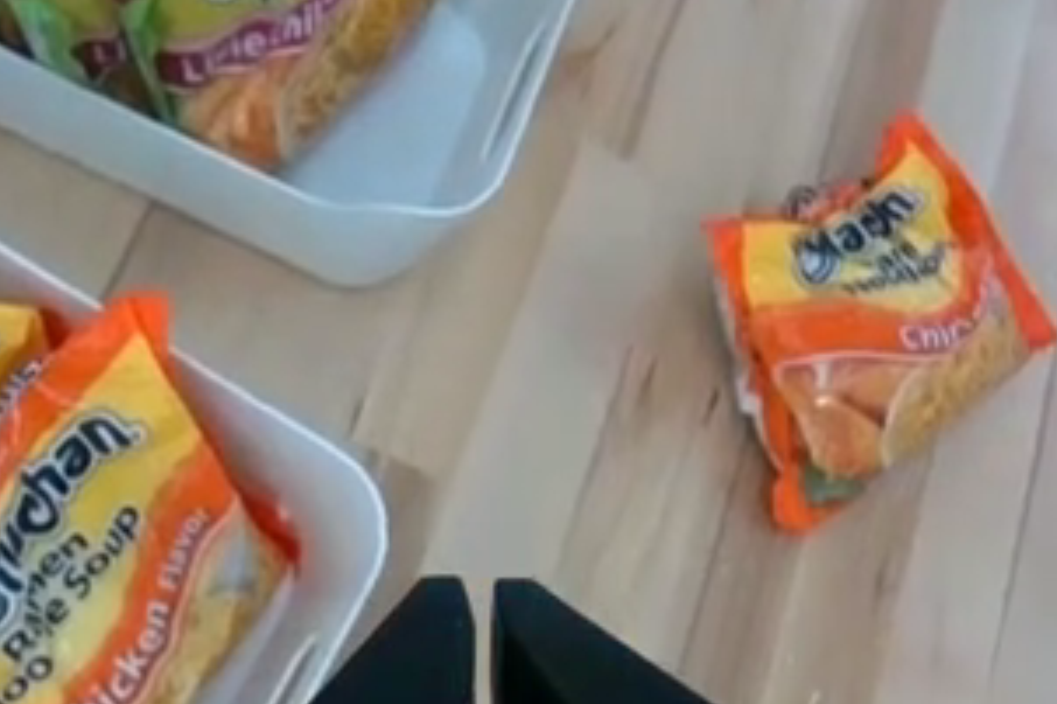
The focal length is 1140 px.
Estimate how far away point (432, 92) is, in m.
0.42
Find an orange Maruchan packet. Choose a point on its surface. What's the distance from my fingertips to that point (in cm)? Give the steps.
Where the fingertips would meet: at (480, 633), depth ≈ 11.0 cm
Orange Maruchan packet: at (890, 320), depth ≈ 39.7 cm
Ahead = object depth - fingertip depth = 39.7 - 11.0 = 28.7 cm
Right of the fingertips ≈ 17.1 cm
Down from the fingertips ≈ -5.9 cm
Straight-line distance = √(ahead² + right² + down²) = √(28.7² + 17.1² + (-5.9)²) = 33.9 cm
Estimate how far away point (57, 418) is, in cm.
27.0
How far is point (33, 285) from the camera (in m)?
0.29
